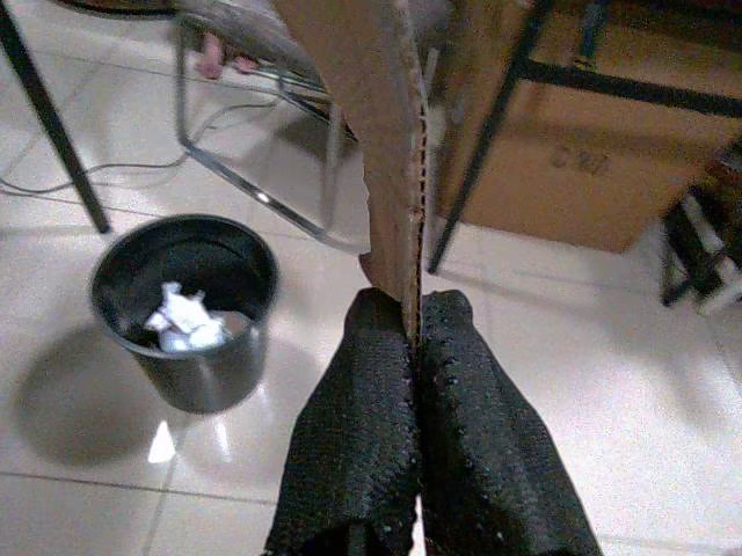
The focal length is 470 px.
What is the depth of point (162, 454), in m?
0.736
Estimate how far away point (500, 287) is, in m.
1.019
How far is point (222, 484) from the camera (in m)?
0.722
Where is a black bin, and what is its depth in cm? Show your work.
Position in the image: (240, 272)
Opposite edges: (138, 228), (260, 375)
Apparent size = √((260 − 138)² + (375 − 228)²) = 191 px
Real size ≈ 29.2 cm
Depth = focal length × real size / apparent size = 470 × 29.2 / 191 = 71.9 cm
